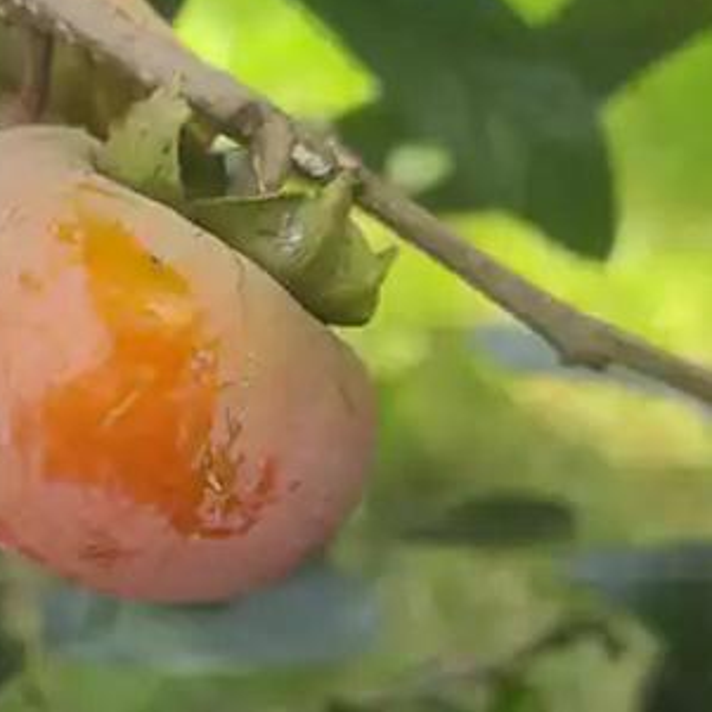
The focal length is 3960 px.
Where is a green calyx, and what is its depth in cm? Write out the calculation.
Location: (249, 211)
Endpoints: (119, 121), (379, 292)
Span in the image = √((379 − 119)² + (292 − 121)²) = 311 px
True span ≈ 3.8 cm
Distance = focal length × true span ÷ span in the image = 3960 × 3.8 ÷ 311 = 48.4 cm
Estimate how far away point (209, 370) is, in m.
0.470
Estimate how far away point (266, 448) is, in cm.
47.9
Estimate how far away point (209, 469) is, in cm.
47.3
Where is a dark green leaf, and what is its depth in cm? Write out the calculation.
Location: (221, 630)
Endpoints: (46, 635), (377, 620)
Span in the image = √((377 − 46)² + (635 − 620)²) = 331 px
True span ≈ 6.2 cm
Distance = focal length × true span ÷ span in the image = 3960 × 6.2 ÷ 331 = 74.2 cm
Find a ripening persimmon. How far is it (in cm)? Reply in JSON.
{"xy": [114, 377], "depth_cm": 46.6}
